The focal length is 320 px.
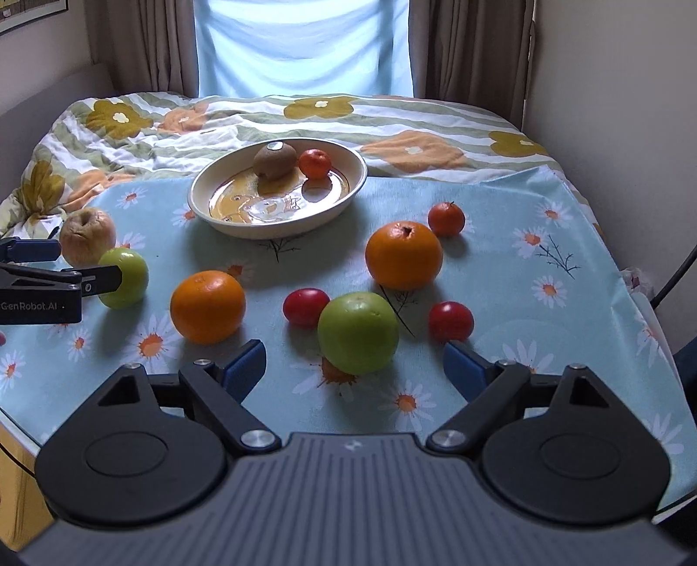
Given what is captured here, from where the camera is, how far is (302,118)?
1041mm

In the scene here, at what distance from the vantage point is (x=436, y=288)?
267 millimetres

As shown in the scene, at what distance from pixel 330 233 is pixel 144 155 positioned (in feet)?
3.336

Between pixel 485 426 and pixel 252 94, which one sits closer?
pixel 485 426

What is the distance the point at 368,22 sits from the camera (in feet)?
4.062

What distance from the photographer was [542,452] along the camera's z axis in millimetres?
47

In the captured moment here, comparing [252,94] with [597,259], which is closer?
[597,259]

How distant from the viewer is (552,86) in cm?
96.1

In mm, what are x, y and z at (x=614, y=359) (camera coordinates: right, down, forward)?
(224, 79, 201)

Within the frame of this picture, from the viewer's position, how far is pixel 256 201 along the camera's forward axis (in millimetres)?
351

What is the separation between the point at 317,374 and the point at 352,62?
160.6 centimetres

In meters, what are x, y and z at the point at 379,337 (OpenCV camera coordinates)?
(0.017, 0.042, 0.191)

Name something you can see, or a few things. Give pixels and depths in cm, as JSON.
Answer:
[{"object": "blue daisy tablecloth", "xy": [545, 261], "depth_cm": 28.8}, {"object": "small tangerine", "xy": [445, 218], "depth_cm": 30.0}]

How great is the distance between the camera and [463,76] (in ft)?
4.134

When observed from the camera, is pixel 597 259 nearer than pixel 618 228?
Yes

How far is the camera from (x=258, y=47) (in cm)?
132.6

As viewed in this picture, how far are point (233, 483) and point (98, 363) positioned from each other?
257mm

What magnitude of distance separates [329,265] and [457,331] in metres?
0.127
